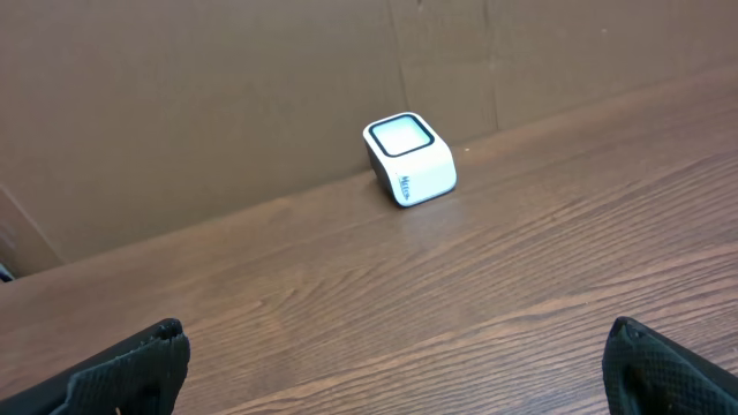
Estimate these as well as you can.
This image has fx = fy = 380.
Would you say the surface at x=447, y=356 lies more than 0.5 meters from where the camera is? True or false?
False
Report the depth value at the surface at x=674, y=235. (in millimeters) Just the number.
334
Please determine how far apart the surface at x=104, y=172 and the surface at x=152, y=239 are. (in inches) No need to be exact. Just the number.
5
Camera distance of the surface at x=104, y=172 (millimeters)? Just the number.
600
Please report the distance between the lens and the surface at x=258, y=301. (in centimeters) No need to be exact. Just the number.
40
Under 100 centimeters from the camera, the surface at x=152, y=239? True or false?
True
